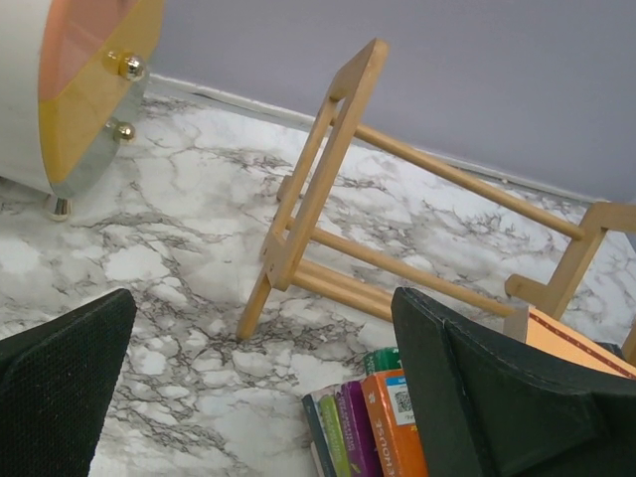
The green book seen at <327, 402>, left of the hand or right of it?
right

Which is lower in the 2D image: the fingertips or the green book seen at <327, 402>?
the green book seen at <327, 402>

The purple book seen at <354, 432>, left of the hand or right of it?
right

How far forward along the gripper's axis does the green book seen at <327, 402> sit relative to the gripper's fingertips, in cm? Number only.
3.7

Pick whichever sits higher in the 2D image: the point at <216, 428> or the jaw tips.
the jaw tips

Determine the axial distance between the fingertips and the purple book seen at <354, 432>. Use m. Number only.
0.008

